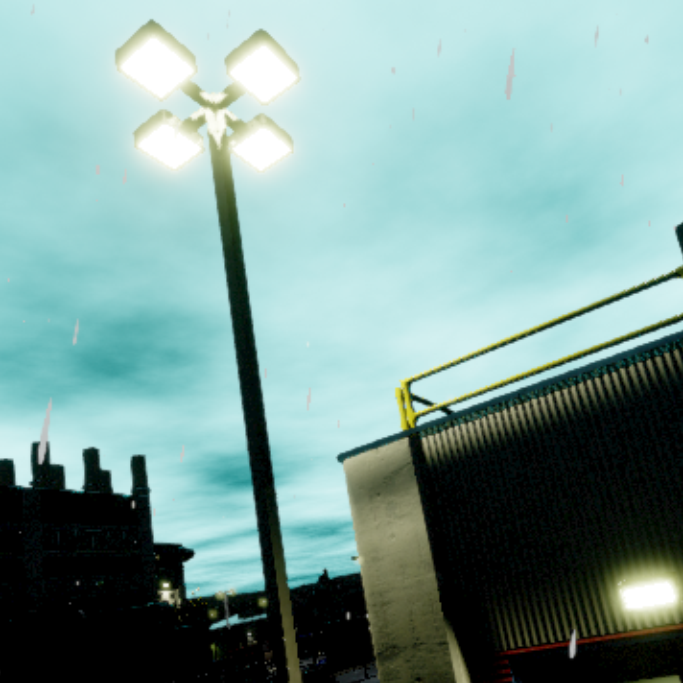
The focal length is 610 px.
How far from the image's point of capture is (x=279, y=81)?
878 centimetres

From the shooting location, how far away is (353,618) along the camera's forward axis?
115 feet

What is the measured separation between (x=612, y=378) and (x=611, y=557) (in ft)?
5.64

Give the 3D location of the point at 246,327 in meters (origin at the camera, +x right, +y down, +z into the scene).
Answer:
(-1.07, -0.09, 7.61)

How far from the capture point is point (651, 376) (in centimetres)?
553

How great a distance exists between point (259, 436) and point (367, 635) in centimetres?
3323

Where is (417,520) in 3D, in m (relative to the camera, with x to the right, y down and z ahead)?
(0.83, 1.96, 6.33)

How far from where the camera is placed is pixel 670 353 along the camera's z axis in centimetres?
549

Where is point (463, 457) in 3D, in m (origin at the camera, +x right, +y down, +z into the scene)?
(1.34, 1.29, 6.45)

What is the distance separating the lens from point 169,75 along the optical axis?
8.54 metres

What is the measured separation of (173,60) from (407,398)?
16.1ft

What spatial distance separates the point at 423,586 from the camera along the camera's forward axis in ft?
19.9

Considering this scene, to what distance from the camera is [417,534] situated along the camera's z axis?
6282mm

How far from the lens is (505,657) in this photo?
18.1 feet

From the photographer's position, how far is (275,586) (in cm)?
624
